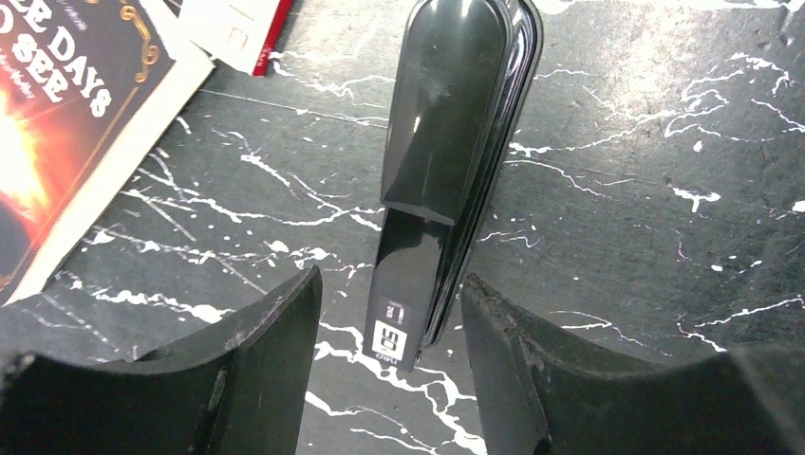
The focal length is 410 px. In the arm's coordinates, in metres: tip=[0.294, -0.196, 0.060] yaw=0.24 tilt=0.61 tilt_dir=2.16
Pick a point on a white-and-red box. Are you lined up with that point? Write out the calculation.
White-and-red box: at (233, 27)
Going straight down, the gripper lands at: (390, 276)
Offset right in the image: about -0.076 m
Offset up in the image: about 0.091 m
Image right, in the arm's axes = (cos(yaw), sin(yaw)) = (cos(0.24), sin(0.24)) = (0.971, 0.238)
Image up, in the arm's axes = (-sin(yaw), cos(yaw)) = (-0.238, 0.971)
Move = offset right * image right + offset up * image up = -0.076 * (0.971, 0.238) + 0.091 * (-0.238, 0.971) = (-0.095, 0.070) m
Target = tip + move = (0.294, -0.196) + (-0.095, 0.070) = (0.199, -0.126) m
Distance to move = sqrt((-0.095)^2 + 0.070^2) = 0.118 m
Lined up (within 0.02 m)? 0.118 >= 0.02, so no
